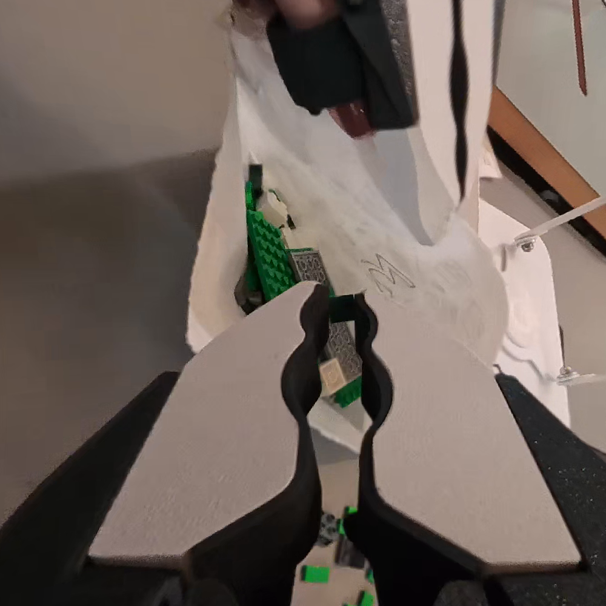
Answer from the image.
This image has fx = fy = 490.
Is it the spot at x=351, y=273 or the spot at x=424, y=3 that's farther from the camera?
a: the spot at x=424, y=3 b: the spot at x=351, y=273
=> b
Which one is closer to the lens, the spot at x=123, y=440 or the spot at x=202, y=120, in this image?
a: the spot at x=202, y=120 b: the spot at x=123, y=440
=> b
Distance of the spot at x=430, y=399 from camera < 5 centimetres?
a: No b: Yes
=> a
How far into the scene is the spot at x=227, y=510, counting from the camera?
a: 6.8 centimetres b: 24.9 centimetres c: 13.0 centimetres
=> a
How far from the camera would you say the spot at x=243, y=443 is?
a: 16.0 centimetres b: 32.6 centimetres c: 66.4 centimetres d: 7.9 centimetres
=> d
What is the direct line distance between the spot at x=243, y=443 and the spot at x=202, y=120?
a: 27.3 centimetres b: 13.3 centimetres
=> a
